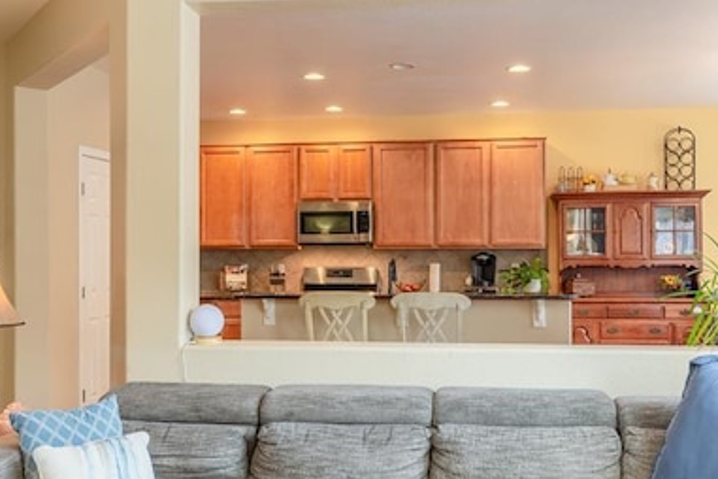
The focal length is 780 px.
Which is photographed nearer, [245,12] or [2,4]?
[245,12]

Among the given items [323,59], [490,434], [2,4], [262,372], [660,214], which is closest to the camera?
[490,434]

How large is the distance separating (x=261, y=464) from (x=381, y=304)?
2.42m

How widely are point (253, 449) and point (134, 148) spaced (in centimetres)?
141

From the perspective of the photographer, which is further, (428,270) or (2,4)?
(428,270)

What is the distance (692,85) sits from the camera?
629 cm

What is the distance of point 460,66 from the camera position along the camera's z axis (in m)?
5.59

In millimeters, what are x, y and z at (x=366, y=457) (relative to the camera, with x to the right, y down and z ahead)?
(26, 775, 2753)

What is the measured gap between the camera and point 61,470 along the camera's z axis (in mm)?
2417

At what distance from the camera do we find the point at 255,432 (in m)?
2.90

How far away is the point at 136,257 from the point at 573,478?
1.98m

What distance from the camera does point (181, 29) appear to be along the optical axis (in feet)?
11.0

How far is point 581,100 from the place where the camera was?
6857mm

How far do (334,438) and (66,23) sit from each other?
2.66 m

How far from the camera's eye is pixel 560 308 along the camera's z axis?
16.4ft

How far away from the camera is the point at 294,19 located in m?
4.43

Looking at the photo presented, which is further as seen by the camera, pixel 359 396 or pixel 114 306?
pixel 114 306

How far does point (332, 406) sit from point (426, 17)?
8.09ft

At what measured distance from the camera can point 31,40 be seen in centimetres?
460

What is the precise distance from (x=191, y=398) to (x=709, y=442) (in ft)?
5.93

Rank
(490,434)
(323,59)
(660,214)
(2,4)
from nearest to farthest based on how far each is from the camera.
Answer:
(490,434) → (2,4) → (323,59) → (660,214)

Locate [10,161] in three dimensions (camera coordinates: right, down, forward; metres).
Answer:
(-2.22, -0.50, 4.92)

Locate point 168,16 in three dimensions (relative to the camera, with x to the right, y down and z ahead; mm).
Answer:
(-824, -965, 3365)
